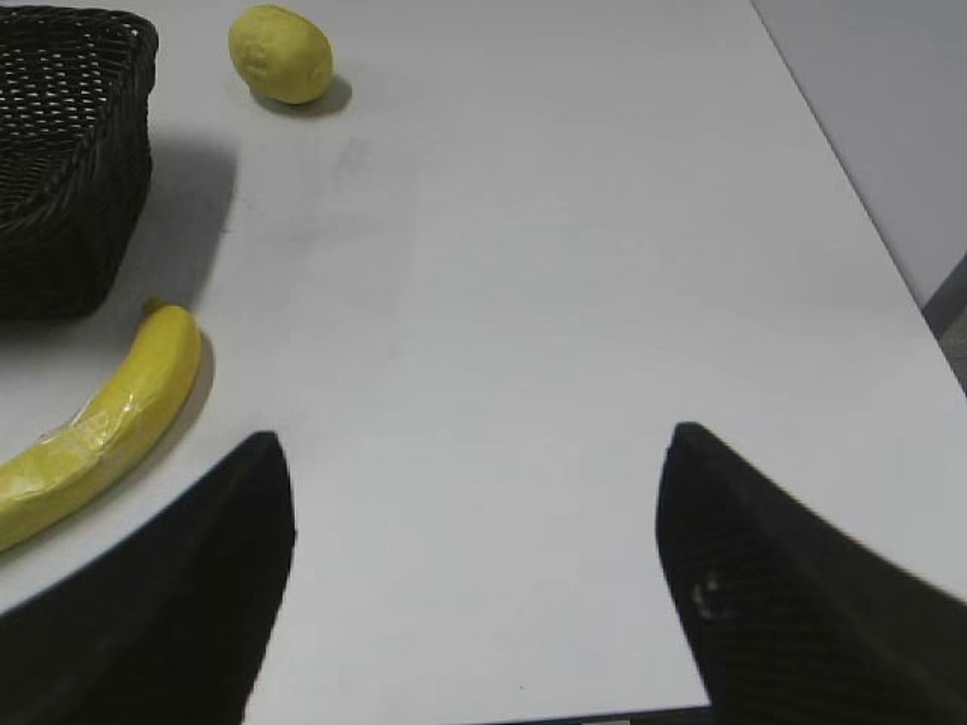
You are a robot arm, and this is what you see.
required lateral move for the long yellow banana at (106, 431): left
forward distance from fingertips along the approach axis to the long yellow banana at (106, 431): 0.206 m
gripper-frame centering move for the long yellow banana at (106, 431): left 0.172 m, down 0.113 m
